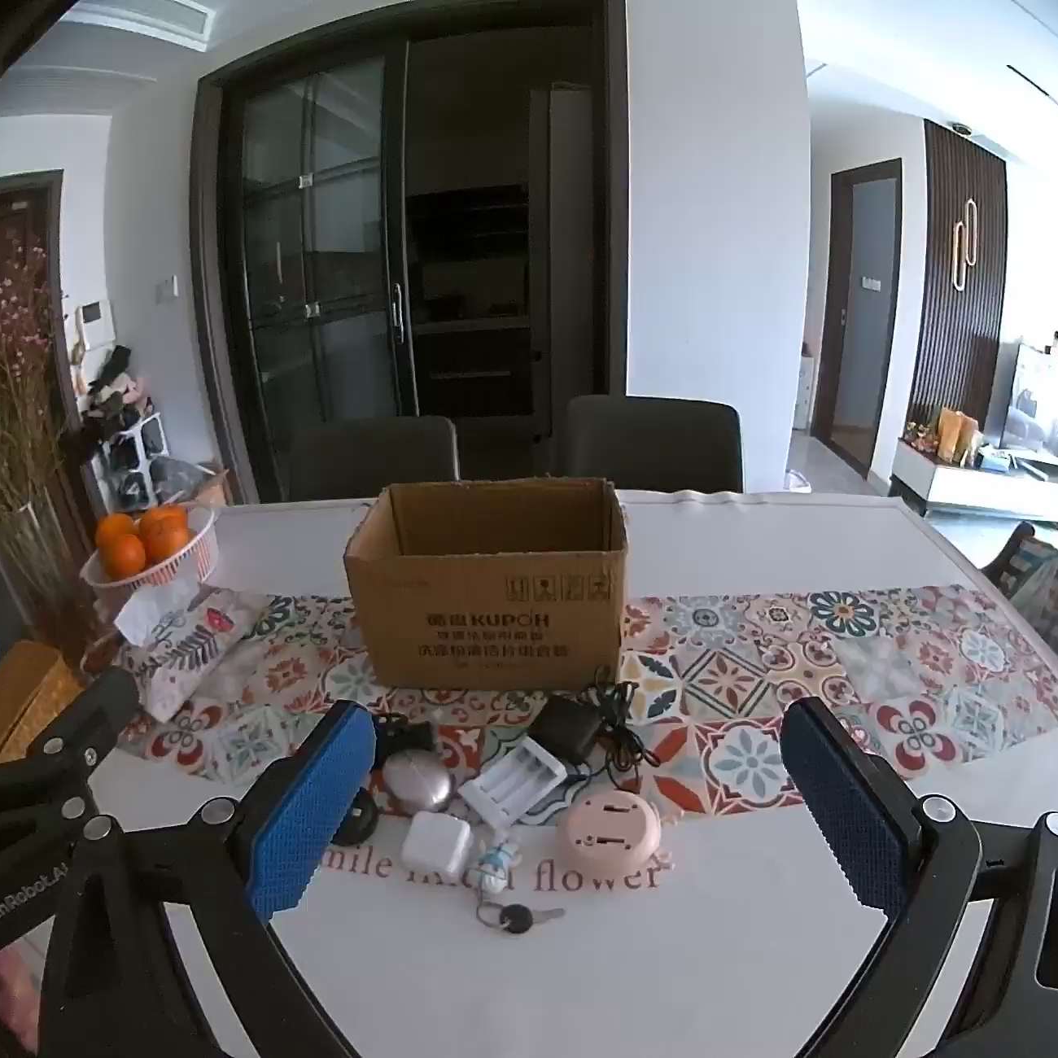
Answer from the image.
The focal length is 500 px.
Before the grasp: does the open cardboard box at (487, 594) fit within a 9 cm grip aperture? no
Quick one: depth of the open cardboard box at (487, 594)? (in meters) 0.388 m
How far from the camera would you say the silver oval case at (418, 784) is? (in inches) 13.3 in
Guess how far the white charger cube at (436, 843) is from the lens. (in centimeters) 29.6 cm
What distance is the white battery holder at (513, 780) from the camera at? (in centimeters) 36.3 cm
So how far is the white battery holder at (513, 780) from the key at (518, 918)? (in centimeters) 11.5 cm
